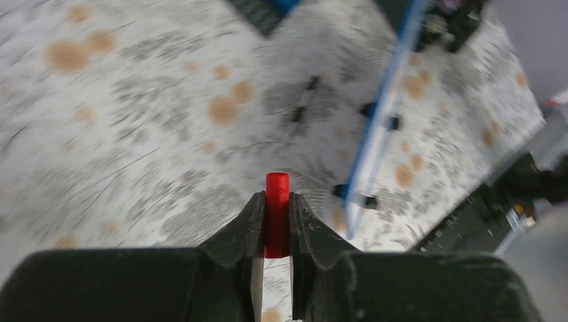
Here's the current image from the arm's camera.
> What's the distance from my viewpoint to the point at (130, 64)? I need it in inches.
13.7 in
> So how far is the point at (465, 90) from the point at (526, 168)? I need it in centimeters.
22.7 cm
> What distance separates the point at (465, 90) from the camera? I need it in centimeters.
60.0 cm
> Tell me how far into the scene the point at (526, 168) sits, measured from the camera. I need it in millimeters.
627 mm
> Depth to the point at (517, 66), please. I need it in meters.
0.690 m
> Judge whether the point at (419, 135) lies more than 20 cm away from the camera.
yes
